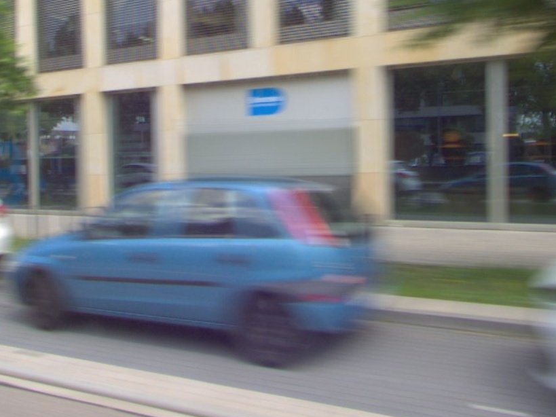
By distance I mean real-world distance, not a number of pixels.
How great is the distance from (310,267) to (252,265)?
461 millimetres

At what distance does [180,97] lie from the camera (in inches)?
695

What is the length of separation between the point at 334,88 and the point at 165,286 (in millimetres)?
11338

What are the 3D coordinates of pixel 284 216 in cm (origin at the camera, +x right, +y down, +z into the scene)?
(4, 6, 515)

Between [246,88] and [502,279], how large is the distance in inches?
373

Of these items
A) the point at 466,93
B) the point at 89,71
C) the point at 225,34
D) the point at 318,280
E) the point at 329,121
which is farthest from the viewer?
the point at 466,93

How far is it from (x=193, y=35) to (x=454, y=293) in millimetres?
11627

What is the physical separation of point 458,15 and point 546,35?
3.74ft

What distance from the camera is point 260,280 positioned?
5129 millimetres

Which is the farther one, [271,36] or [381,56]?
[271,36]

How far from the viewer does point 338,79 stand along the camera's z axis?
16.1m

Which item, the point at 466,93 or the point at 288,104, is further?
the point at 466,93

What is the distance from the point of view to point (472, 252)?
11670 millimetres

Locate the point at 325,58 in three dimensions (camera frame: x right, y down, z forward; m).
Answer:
(1.09, -3.40, 15.74)

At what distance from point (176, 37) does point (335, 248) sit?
13.7m

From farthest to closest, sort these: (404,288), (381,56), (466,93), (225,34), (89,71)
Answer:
1. (466,93)
2. (225,34)
3. (89,71)
4. (381,56)
5. (404,288)

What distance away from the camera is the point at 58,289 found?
20.3 feet

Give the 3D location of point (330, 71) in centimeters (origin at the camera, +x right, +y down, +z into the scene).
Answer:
(120, -310, 1575)

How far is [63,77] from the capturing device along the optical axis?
63.5ft

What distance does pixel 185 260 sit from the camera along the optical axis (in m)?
5.41

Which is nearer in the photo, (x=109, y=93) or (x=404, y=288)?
(x=404, y=288)

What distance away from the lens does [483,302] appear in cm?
705

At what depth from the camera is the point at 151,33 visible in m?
18.2
